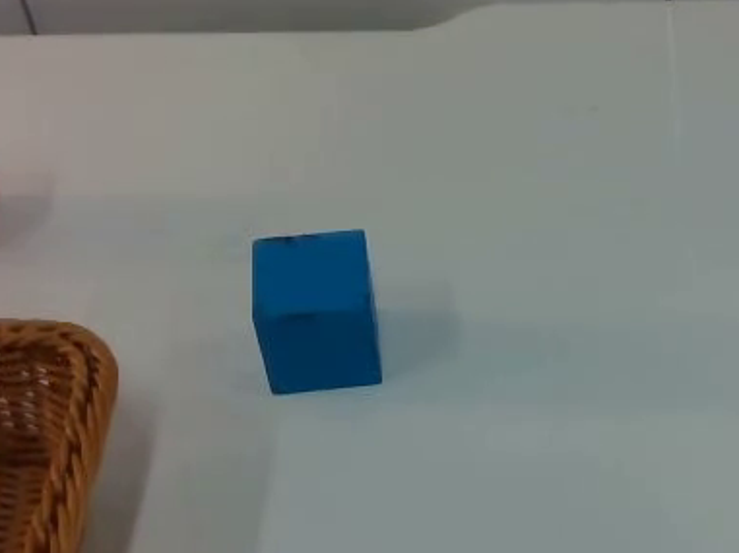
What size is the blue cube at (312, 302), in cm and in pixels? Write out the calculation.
True size: about 6.7 cm
Endpoints: (305, 236), (322, 388)
Size in the image = sqrt((322 - 305)^2 + (388 - 236)^2) = 153 px
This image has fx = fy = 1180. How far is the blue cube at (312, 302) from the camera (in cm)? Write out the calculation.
Depth = focal length * true size / size in the image = 1180 * 6.7 / 153 = 51.7 cm
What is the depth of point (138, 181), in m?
0.630
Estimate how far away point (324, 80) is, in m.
0.686
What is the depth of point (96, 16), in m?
0.756
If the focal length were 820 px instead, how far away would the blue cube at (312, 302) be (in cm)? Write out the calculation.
Depth = focal length * true size / size in the image = 820 * 6.7 / 153 = 35.9 cm
